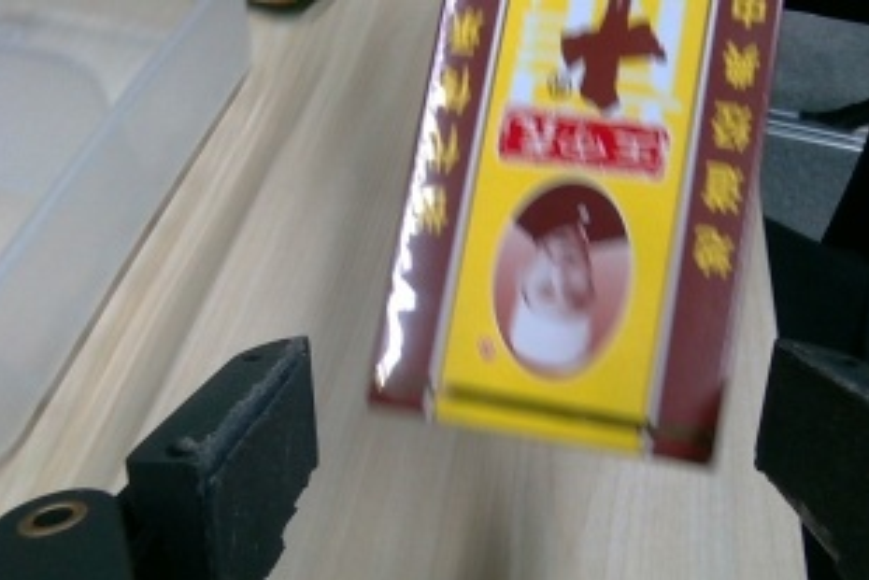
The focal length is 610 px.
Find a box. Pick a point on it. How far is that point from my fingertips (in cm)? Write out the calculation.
Where the fingertips would meet: at (540, 371), depth ≈ 11.2 cm
Box: at (556, 320), depth ≈ 10.3 cm
Ahead = object depth − fingertip depth = 10.3 − 11.2 = -0.9 cm
Right of the fingertips ≈ 0.2 cm
Down from the fingertips ≈ -0.9 cm
Total distance = √(ahead² + right² + down²) = √((-0.9)² + 0.2² + (-0.9)²) = 1.3 cm
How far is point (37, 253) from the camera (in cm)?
15.2
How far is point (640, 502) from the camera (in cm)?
17.9
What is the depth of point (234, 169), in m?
0.238
